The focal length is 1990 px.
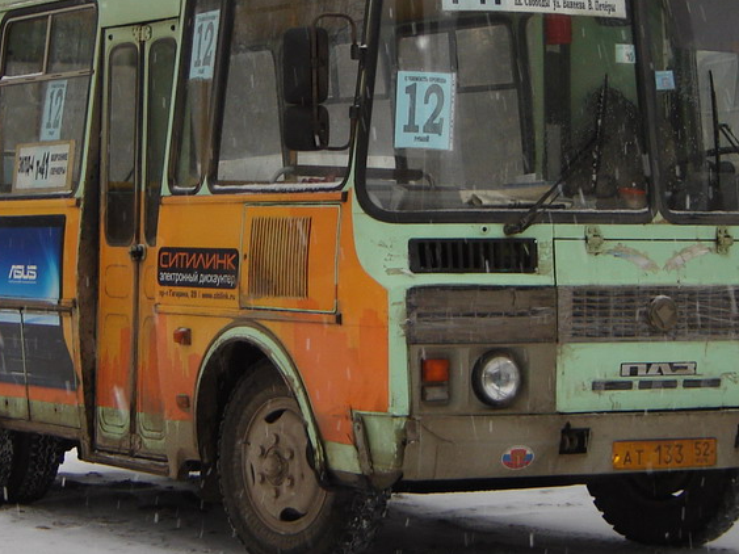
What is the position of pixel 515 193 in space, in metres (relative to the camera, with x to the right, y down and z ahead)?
(0.64, -0.37, 8.75)

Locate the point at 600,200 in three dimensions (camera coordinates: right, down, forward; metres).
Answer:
(1.04, -0.35, 8.94)

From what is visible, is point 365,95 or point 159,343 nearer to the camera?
point 365,95

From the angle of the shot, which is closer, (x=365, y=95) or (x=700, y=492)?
(x=365, y=95)

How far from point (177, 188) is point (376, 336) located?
2.09m

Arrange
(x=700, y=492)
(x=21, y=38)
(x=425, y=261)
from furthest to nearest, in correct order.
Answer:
(x=21, y=38)
(x=700, y=492)
(x=425, y=261)

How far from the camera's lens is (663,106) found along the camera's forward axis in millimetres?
9082

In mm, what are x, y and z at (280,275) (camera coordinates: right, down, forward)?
(-415, -9, 9243)

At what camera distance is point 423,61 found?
28.5 ft

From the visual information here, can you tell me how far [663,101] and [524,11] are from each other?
0.79 metres

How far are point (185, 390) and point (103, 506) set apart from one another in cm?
289

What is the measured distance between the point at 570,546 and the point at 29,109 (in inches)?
165

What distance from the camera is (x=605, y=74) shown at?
8991 mm

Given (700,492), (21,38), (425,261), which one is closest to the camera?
(425,261)

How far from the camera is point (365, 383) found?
28.2ft

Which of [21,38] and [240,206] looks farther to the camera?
[21,38]

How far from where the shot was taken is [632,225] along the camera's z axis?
898 centimetres

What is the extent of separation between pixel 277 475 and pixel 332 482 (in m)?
0.59

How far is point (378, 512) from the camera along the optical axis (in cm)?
922

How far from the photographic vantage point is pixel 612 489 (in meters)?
10.5

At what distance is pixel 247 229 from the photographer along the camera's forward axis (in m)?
9.54

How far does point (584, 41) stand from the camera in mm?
8975

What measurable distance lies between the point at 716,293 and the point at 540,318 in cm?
94
